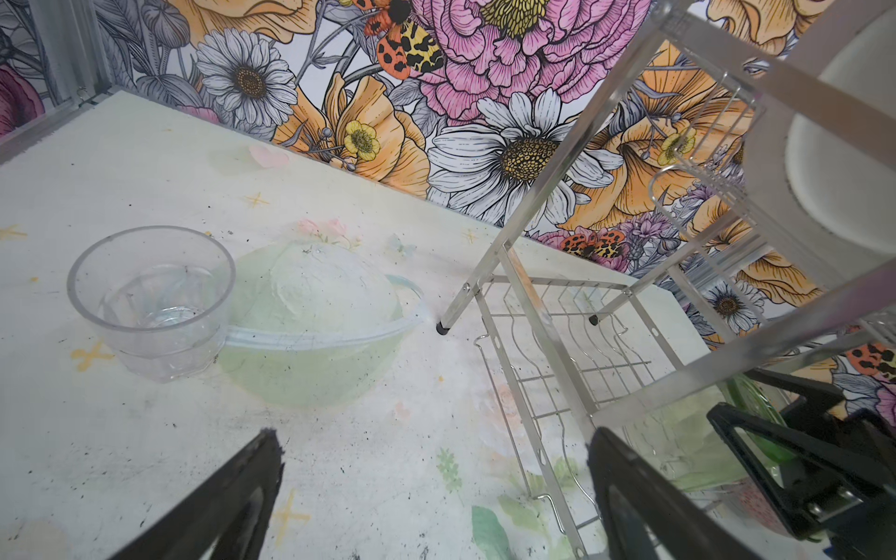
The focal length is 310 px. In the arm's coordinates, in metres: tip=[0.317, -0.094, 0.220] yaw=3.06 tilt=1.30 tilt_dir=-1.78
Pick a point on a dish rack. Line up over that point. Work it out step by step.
Dish rack: at (592, 368)
Going straight down, the gripper lands at: (313, 550)
Gap right in the picture ≈ 0.347 m
Gap up in the picture ≈ 0.205 m
Picture right, in the arm's axes = (cos(yaw), sin(yaw)) = (cos(3.06), sin(3.06)) = (-0.997, 0.082)
Picture up, in the arm's axes = (-sin(yaw), cos(yaw)) = (-0.082, -0.997)
Move = gap right * picture right + gap up * picture up = 0.347 * (-0.997, 0.082) + 0.205 * (-0.082, -0.997) = (-0.363, -0.176) m
Goal = tip + move = (0.317, -0.094) + (-0.363, -0.176) = (-0.046, -0.270) m
Distance to move = sqrt((-0.363)^2 + (-0.176)^2) = 0.403 m
Already lined up (within 0.02 m)? 0.403 >= 0.02, so no
